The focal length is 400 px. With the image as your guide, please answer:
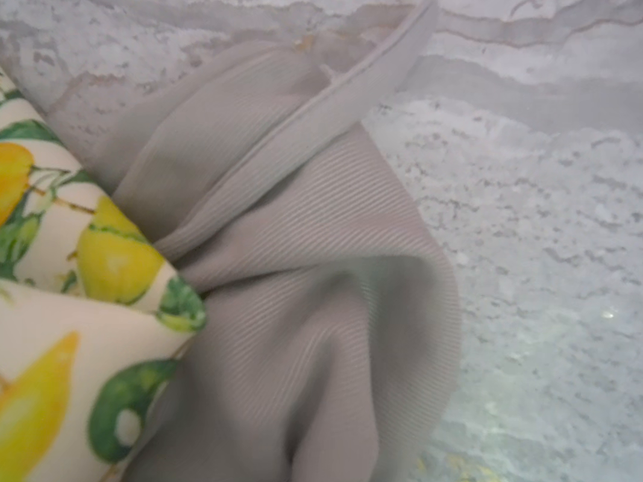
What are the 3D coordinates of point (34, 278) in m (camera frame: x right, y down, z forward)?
(-0.061, 0.007, 0.083)

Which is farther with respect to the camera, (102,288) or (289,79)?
(289,79)

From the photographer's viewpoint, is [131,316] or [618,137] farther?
[618,137]

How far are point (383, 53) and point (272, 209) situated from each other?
0.050 m

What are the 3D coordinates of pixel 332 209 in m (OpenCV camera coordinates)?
(0.002, -0.006, 0.094)

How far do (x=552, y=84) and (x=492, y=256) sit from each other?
46mm

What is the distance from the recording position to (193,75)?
11.2 centimetres

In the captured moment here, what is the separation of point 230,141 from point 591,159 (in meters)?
0.094

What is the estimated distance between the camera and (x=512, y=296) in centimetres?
10.8

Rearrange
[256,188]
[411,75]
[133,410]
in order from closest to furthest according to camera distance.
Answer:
1. [133,410]
2. [256,188]
3. [411,75]

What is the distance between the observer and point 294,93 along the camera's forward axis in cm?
10.5

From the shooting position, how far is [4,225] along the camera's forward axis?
0.088 metres

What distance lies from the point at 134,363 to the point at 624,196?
0.122 meters

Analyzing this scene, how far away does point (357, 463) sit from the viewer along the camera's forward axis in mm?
85

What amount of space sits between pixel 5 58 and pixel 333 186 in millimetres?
105

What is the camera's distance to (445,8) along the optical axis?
0.118 meters

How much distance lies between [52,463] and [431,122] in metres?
0.109

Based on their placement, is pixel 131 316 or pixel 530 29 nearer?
pixel 131 316

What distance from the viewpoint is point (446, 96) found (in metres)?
0.115

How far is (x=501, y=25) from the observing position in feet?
0.383

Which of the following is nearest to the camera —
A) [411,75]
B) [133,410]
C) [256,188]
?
[133,410]

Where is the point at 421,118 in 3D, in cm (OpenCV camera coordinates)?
(2.7, -3.0, 11.4)

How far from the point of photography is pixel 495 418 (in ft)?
0.342
